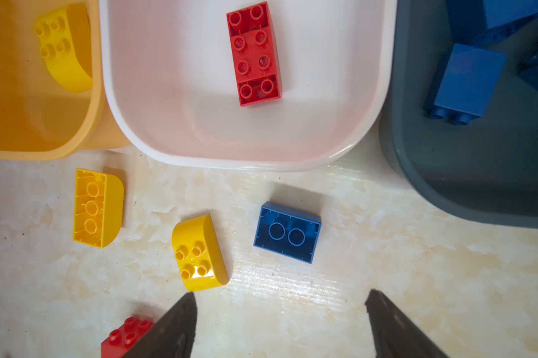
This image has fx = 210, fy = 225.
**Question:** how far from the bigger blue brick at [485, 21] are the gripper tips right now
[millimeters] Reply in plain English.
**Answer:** Distance is 184 mm.

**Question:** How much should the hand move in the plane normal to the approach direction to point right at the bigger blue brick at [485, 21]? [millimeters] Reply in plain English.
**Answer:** You'd move 120 mm right and 110 mm up.

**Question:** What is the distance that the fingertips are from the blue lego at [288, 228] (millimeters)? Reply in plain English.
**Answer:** Roughly 79 mm.

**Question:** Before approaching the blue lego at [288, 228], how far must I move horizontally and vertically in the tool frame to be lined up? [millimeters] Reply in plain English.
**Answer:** You'd move 7 mm right and 20 mm down.

